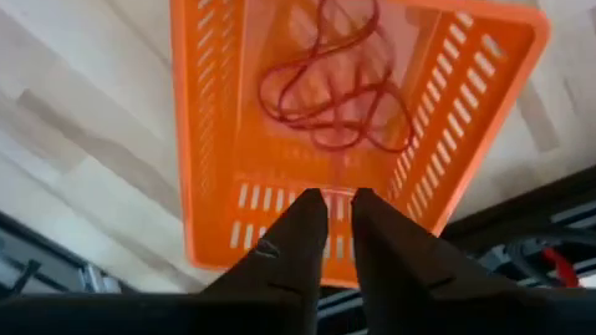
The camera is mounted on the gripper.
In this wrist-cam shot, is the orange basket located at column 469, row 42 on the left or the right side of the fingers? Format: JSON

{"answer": "right"}

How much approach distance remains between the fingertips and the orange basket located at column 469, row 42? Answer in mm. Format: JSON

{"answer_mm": 60}

